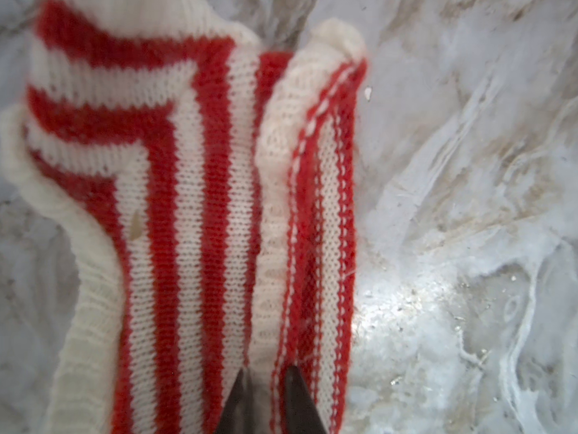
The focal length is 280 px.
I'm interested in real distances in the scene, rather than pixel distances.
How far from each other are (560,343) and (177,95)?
0.529 feet

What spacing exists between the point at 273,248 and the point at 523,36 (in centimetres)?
10.9

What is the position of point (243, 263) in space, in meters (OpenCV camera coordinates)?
(-0.016, 0.015, 0.092)

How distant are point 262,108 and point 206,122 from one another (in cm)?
1.8

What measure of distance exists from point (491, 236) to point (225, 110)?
0.103 m

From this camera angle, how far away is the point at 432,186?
4.13 inches

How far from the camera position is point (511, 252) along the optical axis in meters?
0.109

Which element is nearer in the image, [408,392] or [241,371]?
[241,371]

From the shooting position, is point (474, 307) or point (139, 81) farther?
point (474, 307)

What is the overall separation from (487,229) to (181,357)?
0.117m

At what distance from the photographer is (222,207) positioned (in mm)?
90

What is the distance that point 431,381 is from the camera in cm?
11.0

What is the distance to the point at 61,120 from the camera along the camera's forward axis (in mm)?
65

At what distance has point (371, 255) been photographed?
0.105 metres

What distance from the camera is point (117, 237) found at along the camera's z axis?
0.084 m

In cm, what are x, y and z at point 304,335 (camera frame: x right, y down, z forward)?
(0.5, 3.7, 9.3)

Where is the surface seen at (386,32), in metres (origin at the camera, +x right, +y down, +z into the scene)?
(0.032, -0.058, 0.100)

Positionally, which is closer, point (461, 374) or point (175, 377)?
point (175, 377)

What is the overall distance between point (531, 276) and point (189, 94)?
0.135m

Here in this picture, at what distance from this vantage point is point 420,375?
110 mm

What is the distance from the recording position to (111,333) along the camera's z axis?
0.088 metres
